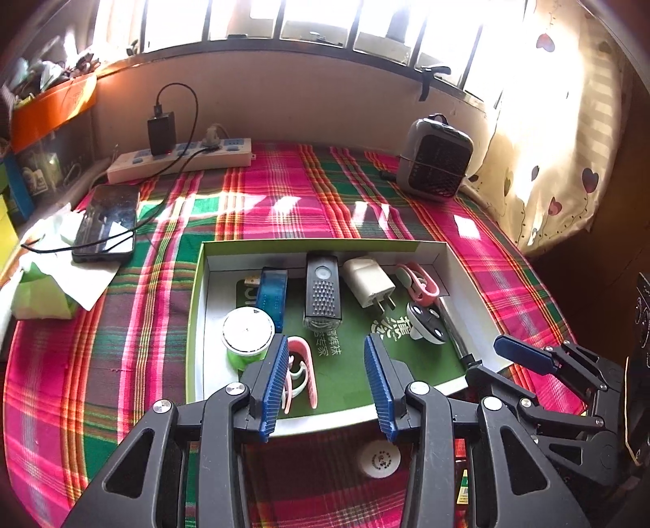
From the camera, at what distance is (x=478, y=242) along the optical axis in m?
0.34

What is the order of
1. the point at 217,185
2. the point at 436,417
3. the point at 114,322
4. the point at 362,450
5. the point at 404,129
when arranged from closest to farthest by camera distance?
the point at 436,417 → the point at 362,450 → the point at 114,322 → the point at 217,185 → the point at 404,129

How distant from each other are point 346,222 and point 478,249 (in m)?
0.21

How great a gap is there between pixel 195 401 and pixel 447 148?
0.43 meters

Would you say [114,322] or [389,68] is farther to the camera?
[389,68]

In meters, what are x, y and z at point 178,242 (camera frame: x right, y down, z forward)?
(-0.148, -0.034, 0.222)

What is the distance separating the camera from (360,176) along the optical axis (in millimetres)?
400

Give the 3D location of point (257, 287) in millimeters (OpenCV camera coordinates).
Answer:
(-56, 10, 207)

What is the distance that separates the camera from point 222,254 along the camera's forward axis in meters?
0.20

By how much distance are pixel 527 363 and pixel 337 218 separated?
254 millimetres

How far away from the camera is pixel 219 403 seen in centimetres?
6.9

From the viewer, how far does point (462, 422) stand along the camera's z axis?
0.205ft

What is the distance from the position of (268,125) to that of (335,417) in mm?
495

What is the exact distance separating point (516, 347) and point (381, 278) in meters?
0.13

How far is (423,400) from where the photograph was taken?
0.232 feet

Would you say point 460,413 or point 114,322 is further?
point 114,322

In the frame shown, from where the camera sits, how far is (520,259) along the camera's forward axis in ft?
1.13

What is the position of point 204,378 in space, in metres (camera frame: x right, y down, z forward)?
(-0.082, 0.070, 0.148)

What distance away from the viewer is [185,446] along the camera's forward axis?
6.1cm

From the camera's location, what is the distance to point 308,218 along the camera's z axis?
288 mm

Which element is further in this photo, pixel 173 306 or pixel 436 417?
pixel 173 306

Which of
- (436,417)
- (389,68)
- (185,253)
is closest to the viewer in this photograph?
(436,417)

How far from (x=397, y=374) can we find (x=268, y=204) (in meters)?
0.25
